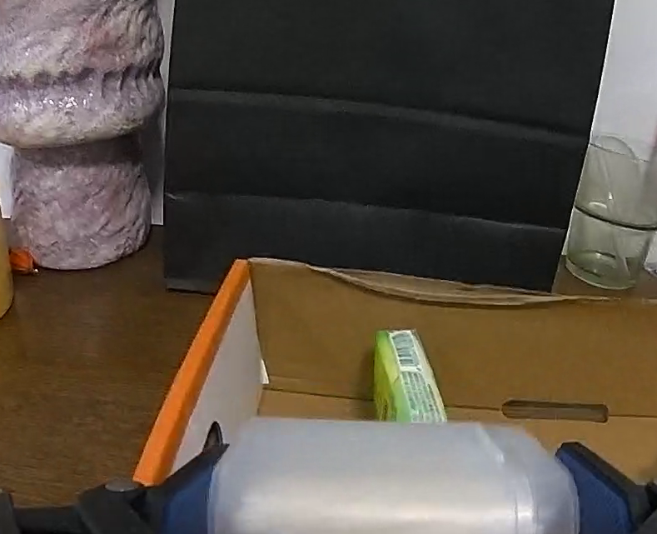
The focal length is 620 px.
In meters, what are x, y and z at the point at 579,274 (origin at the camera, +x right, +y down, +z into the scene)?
(0.196, 0.005, 0.461)

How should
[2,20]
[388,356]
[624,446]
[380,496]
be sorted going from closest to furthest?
[380,496], [388,356], [624,446], [2,20]

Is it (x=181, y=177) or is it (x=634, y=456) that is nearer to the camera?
(x=634, y=456)

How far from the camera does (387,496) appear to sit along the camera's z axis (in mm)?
112

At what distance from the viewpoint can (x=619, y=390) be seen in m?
0.296

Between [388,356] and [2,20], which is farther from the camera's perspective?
[2,20]

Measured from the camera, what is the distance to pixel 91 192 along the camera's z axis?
399mm

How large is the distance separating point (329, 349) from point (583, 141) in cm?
19.8

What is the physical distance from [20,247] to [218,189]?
0.165 m

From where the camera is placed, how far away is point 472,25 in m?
0.330

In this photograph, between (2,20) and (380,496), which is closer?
(380,496)

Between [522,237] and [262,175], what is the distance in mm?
167

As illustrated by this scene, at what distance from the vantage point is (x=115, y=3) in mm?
343

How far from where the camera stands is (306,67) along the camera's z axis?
1.136 ft

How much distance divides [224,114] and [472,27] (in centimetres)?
15.2

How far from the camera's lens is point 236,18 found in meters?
0.335

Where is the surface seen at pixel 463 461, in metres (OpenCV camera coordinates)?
(0.027, 0.039, 0.119)

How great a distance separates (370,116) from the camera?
357mm

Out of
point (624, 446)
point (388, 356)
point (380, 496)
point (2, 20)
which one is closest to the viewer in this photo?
point (380, 496)

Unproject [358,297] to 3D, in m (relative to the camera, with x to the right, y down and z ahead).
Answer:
(0.014, 0.014, 0.285)

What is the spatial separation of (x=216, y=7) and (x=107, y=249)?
0.184 meters

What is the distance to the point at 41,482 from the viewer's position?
0.242 m

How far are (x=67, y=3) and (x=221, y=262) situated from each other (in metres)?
0.190
